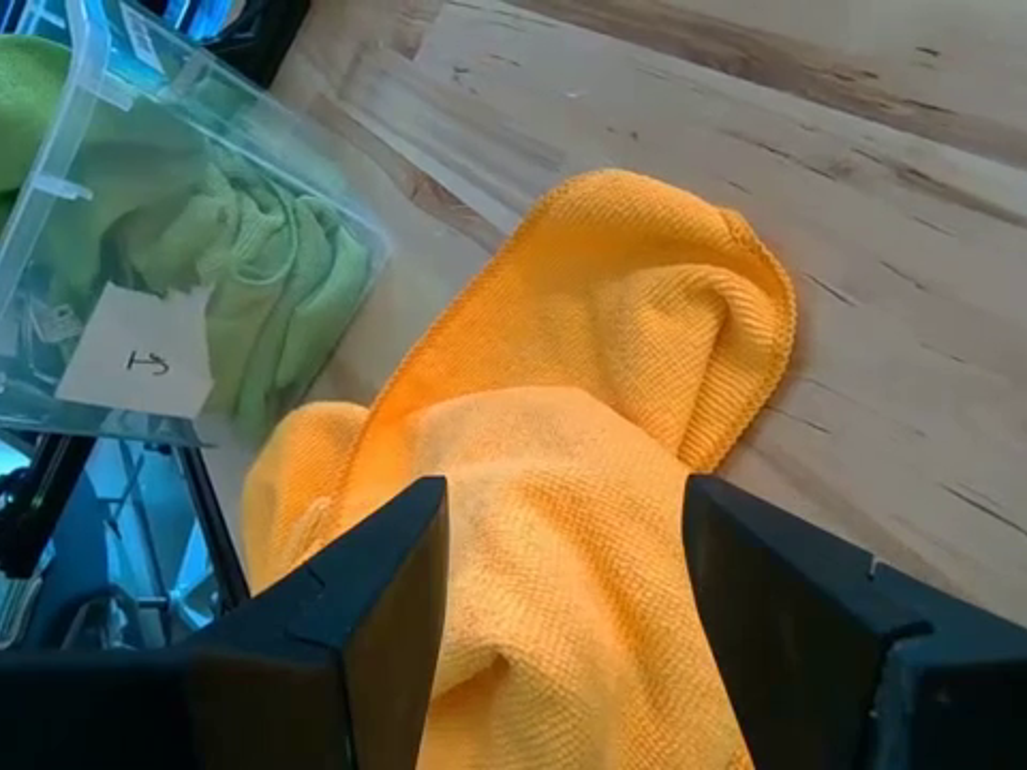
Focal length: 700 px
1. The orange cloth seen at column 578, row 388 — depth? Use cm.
23.7 cm.
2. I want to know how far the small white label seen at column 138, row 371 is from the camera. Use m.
0.332 m.
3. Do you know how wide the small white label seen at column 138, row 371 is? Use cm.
5.8 cm.
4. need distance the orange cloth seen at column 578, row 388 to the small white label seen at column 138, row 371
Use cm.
22.4 cm.
